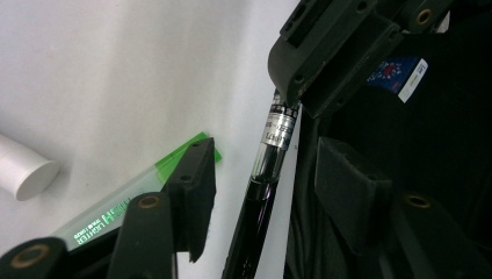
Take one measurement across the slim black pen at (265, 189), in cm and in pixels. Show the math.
True span ≈ 1.1 cm
Edge pixels: (249, 185), (276, 192)
Span in the image = √((276 - 249)² + (192 - 185)²) = 28 px
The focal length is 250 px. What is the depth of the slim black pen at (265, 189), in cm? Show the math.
Distance from the camera = focal length × true span / span in the image = 250 × 1.1 / 28 = 9.8 cm
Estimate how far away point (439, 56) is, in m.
0.24
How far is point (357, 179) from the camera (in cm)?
7.2
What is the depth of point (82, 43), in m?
0.18
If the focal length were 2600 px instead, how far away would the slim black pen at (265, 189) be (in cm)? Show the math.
Distance from the camera = focal length × true span / span in the image = 2600 × 1.1 / 28 = 102.1 cm
